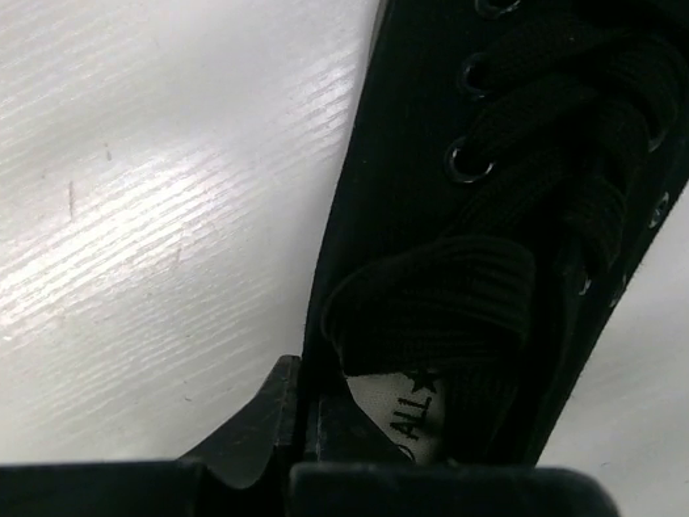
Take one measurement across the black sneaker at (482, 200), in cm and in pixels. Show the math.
Real size ≈ 9.5 cm
Endpoints: (345, 164), (649, 244)
Apparent size = √((649 - 345)² + (244 - 164)²) = 314 px
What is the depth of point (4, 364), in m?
0.16
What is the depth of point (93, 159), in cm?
15.1
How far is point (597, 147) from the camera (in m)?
0.13
